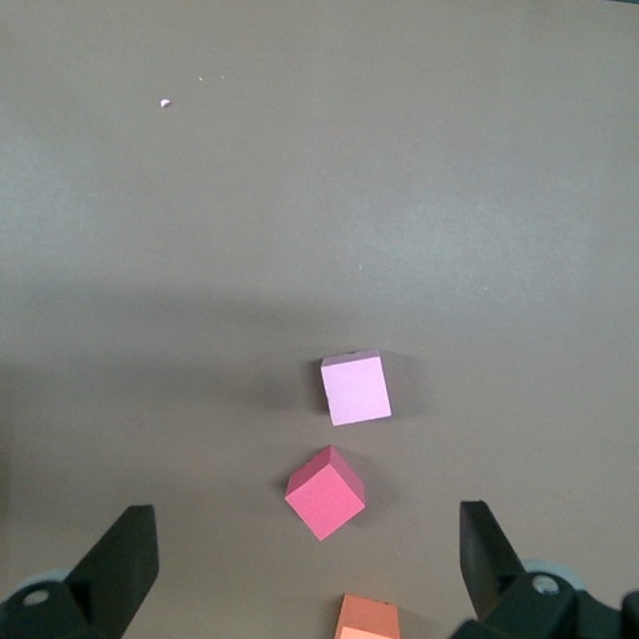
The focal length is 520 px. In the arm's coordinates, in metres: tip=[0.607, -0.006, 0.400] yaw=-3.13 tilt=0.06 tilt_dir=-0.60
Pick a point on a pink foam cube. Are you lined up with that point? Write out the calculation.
Pink foam cube: pixel (354, 378)
Spot straight below the gripper: (347, 345)
Gap right in the picture ~ 0.009 m
Gap up in the picture ~ -0.026 m
Picture right, in the arm's axes = (cos(yaw), sin(yaw)) = (cos(-3.13), sin(-3.13)) = (-1.000, -0.012)
Picture up, in the arm's axes = (-sin(yaw), cos(yaw)) = (0.012, -1.000)
Move = gap right * picture right + gap up * picture up = 0.009 * (-1.000, -0.012) + (-0.026) * (0.012, -1.000) = (-0.009, 0.026) m
New position = tip + move = (0.607, -0.006) + (-0.009, 0.026) = (0.598, 0.020) m
Distance to move = sqrt((-0.009)**2 + 0.026**2) = 0.028 m
Lined up (within 0.02 m)? 0.028 >= 0.02, so no
